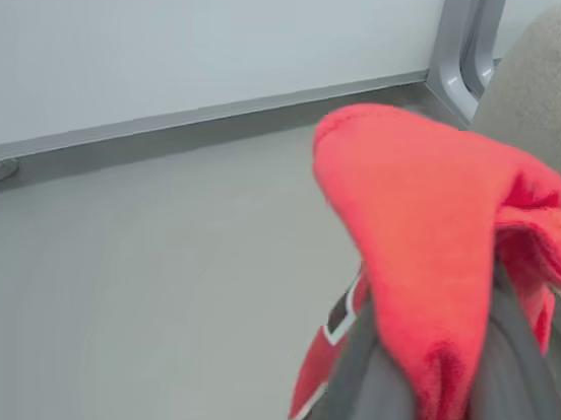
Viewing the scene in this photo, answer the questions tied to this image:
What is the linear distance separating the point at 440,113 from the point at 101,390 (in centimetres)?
59.7

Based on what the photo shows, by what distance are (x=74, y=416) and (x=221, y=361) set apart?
0.130 m

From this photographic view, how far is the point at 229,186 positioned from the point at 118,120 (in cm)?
14.9

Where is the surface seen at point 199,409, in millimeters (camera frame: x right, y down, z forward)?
(-74, 189, 502)

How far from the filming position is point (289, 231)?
653mm

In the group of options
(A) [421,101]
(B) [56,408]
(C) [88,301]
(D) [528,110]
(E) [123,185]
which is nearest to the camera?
(D) [528,110]

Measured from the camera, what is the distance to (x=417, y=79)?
78.7 cm

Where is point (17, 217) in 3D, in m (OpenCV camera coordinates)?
(-0.289, 0.009, 0.658)

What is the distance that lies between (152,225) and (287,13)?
0.304 metres

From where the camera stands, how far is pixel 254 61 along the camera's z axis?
673 mm

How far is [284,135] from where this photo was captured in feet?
2.558

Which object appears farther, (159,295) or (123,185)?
(123,185)

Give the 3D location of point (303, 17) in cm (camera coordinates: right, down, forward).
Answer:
(3.0, -24.4, 65.1)

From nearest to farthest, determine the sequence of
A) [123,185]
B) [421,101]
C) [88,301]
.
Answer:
[88,301] < [123,185] < [421,101]

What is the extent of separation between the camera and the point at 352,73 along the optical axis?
0.737m

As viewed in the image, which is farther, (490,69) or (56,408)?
(490,69)

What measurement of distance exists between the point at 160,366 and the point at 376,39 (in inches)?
19.73

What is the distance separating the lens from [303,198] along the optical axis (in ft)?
2.274

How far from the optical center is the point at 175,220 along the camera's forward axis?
0.661 metres

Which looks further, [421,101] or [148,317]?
[421,101]

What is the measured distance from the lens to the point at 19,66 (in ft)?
1.950

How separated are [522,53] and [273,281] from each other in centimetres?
36.9

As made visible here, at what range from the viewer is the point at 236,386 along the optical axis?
0.516 m
